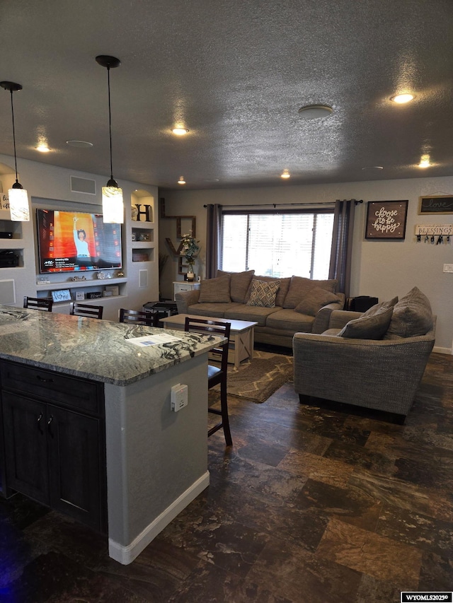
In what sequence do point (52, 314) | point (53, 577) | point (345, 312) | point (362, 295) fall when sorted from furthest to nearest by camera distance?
point (362, 295) → point (345, 312) → point (52, 314) → point (53, 577)

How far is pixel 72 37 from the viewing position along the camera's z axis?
189 centimetres

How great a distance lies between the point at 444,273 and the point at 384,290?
0.85 meters

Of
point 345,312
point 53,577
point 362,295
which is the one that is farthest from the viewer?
point 362,295

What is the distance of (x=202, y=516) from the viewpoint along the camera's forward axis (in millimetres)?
2174

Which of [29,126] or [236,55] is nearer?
[236,55]

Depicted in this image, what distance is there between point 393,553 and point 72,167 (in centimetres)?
568

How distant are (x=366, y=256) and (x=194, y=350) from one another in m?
4.81

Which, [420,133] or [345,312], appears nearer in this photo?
[420,133]

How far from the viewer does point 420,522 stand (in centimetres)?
215

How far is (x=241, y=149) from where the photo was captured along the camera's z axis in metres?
4.16

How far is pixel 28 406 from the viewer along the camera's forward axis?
2.03 m

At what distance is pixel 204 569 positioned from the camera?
5.95 feet

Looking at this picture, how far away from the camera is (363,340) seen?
342 centimetres

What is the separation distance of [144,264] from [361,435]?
17.2ft

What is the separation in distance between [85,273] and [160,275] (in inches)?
84.1

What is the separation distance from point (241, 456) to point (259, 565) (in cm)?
97

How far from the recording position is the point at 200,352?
2.16m

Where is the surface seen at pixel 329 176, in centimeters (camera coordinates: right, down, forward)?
(153, -186, 571)

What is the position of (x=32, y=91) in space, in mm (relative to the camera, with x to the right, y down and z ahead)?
(-1302, -1414, 2588)

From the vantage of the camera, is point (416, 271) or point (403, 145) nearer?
point (403, 145)

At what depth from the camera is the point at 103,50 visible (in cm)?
201

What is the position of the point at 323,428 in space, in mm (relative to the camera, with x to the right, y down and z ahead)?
(817, 1071, 3254)
